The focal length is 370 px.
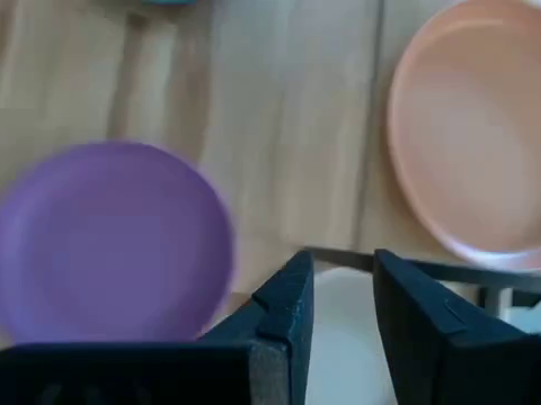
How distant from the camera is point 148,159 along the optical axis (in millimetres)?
336

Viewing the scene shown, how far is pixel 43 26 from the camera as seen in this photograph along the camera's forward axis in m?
0.348

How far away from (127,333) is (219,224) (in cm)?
12.5

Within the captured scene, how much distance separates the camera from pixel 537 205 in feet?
0.798

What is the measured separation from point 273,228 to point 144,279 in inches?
4.97

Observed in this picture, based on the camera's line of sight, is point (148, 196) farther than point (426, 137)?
Yes

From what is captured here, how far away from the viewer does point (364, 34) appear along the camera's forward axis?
0.395 metres

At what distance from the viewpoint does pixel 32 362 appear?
0.037 m

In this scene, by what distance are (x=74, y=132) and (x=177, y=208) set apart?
113 millimetres

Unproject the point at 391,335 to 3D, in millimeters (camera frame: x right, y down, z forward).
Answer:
(29, 32, 85)

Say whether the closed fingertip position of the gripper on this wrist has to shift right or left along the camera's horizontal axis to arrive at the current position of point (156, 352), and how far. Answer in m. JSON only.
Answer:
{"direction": "left", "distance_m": 0.034}

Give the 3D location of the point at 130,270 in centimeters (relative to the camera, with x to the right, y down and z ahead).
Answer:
(-12.4, 6.1, 34.2)

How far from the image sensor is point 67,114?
346 millimetres

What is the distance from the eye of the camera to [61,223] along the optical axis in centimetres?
33.5

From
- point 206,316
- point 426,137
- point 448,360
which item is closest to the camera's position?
point 448,360

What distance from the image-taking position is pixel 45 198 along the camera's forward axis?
0.329 meters

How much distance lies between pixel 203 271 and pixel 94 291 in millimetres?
94

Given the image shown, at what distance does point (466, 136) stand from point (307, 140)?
170mm

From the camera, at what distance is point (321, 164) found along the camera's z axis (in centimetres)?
37.8

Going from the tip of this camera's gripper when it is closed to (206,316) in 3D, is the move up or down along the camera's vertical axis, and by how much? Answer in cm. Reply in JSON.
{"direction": "down", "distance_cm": 8.3}

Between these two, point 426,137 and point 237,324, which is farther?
point 426,137

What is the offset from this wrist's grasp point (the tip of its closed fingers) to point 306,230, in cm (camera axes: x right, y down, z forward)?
(1.5, 0.9, 26.4)

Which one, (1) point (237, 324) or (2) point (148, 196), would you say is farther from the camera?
(2) point (148, 196)

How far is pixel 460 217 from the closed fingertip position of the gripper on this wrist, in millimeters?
166

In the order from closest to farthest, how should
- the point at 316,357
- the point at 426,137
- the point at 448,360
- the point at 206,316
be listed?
the point at 448,360 < the point at 426,137 < the point at 206,316 < the point at 316,357

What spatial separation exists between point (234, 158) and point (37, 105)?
0.176 m

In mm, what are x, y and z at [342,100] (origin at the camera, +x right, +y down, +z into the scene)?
(78, -109, 386)
